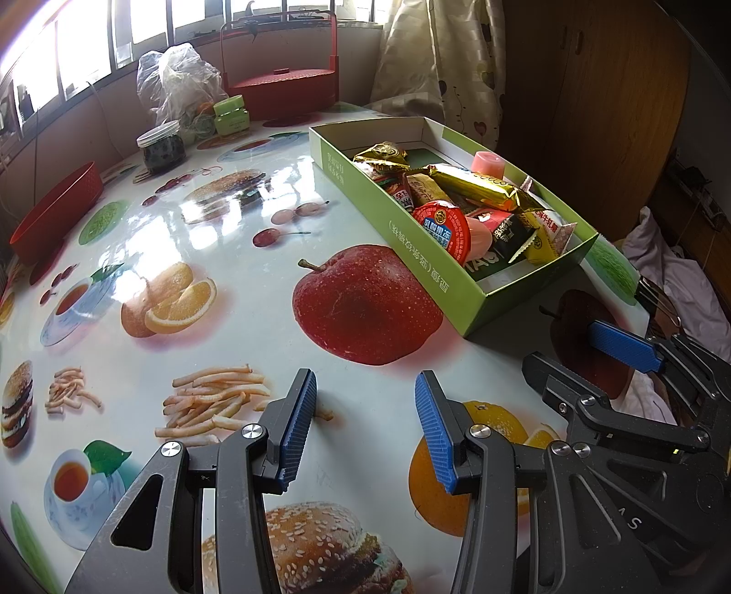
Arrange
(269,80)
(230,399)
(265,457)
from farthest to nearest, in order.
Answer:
1. (269,80)
2. (230,399)
3. (265,457)

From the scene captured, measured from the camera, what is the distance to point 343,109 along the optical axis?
417mm

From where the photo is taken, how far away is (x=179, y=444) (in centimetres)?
6.5

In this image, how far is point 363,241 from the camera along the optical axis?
18.8cm

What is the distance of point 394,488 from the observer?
0.101 metres

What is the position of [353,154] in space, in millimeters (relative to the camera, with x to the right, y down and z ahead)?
(-11, -166, 273)

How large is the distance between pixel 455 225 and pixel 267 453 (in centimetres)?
13.5

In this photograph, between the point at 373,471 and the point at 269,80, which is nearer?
the point at 373,471

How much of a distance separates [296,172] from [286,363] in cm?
20.2

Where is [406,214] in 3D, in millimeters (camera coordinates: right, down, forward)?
(24, -51, 148)

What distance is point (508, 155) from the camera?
700 mm

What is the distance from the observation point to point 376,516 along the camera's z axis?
93 millimetres

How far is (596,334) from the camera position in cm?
13.7

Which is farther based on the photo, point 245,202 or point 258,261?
point 245,202

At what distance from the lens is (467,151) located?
0.249 m

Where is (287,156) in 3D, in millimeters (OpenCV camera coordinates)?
(-86, -171, 278)

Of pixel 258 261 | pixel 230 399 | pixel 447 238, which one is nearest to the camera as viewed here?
pixel 230 399

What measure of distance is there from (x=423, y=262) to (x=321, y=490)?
0.126 meters

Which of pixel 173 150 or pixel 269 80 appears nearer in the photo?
pixel 173 150

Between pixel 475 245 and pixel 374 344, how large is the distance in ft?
0.274

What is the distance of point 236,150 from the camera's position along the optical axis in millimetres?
302

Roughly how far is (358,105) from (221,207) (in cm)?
67.8

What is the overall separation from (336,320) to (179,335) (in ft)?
0.314
